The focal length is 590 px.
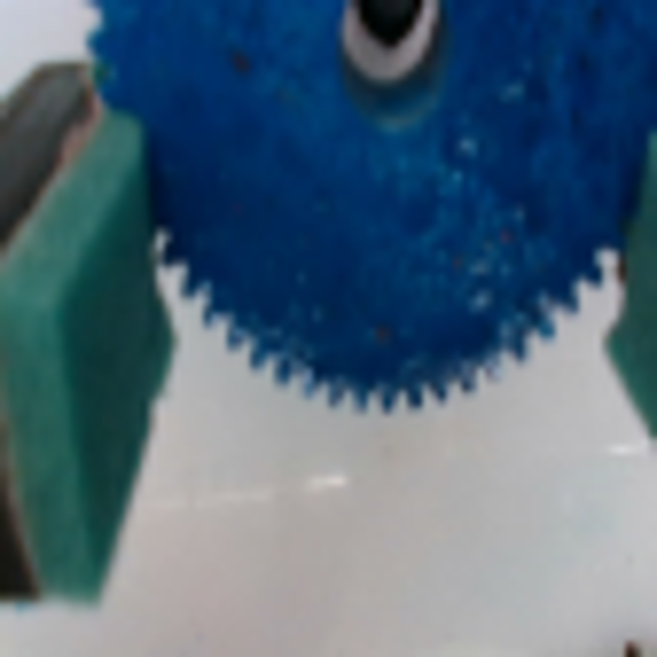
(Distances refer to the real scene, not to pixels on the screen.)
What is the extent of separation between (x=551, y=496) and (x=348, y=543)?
0.127m

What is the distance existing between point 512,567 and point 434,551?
56mm

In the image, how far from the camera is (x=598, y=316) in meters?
0.308

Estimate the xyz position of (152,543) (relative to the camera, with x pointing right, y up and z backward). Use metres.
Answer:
(-0.109, -0.130, -0.339)

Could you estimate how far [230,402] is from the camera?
1.015 feet

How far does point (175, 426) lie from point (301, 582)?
13.3 centimetres

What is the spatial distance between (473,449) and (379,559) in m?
0.093

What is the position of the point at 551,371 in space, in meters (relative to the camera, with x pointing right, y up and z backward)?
(0.121, -0.023, -0.315)

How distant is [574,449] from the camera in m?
0.332

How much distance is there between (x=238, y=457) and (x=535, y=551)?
19.8 cm

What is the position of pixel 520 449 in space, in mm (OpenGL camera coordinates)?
(108, -69, -329)

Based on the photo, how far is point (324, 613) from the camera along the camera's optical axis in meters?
0.364

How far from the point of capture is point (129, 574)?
0.350 m

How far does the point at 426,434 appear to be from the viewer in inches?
12.70

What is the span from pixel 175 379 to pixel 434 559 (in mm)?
194

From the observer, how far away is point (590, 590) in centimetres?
36.5

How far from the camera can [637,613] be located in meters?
0.370

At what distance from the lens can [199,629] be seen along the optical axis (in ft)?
1.200
